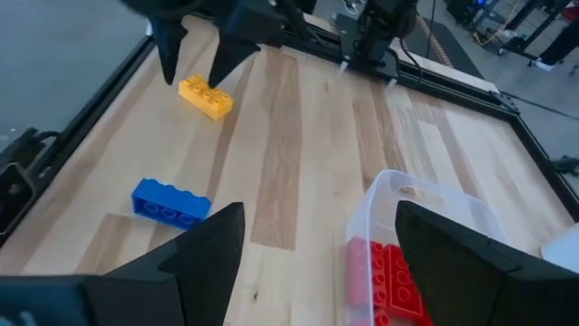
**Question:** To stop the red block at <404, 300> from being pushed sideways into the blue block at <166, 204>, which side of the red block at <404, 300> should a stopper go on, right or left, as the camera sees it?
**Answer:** left

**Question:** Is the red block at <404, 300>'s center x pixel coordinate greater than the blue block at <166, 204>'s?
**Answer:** yes

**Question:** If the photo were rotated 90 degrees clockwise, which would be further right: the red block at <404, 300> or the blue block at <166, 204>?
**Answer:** the blue block

